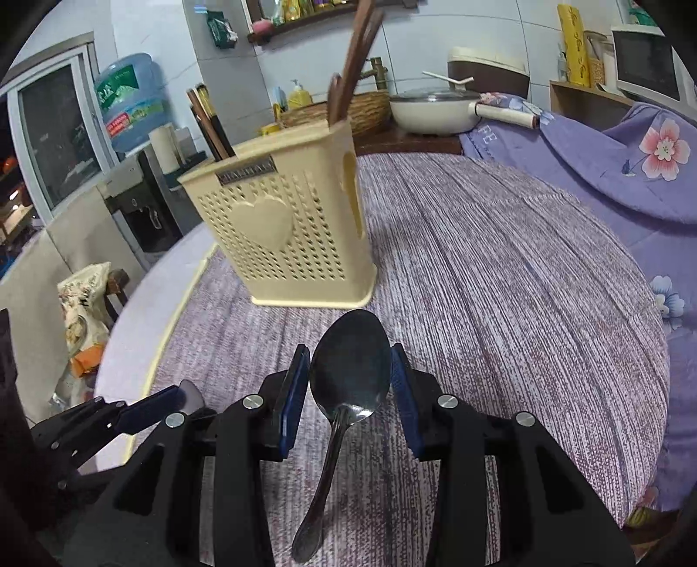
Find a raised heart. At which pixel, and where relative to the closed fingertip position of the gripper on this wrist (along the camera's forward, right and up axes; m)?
[282,231], offset (0.071, -0.051, 0.075)

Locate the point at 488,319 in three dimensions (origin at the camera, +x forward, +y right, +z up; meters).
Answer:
(0.200, 0.117, -0.032)

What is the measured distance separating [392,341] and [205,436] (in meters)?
0.168

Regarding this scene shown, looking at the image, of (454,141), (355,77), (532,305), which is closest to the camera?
(355,77)

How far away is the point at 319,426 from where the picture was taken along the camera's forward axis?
168 millimetres

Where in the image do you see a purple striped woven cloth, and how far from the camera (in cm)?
[500,271], 23.6 cm

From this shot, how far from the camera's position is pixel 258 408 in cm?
7.2

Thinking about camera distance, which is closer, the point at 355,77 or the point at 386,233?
the point at 355,77

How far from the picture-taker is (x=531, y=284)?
213 mm

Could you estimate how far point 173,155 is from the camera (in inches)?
26.93

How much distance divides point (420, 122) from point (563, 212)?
1.639ft

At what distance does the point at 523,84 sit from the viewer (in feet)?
1.875

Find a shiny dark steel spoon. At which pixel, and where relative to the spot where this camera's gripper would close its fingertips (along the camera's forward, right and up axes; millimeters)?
[350,366], offset (-24, 0, 2)

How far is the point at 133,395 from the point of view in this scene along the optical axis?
21.1 cm

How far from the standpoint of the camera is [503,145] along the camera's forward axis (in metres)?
0.544

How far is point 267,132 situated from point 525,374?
119.2cm

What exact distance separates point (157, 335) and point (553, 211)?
56.2 centimetres

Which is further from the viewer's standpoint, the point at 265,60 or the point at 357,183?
the point at 265,60

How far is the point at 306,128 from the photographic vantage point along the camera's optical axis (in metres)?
0.201

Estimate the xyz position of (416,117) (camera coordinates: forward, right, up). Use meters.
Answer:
(0.622, 0.188, 0.449)
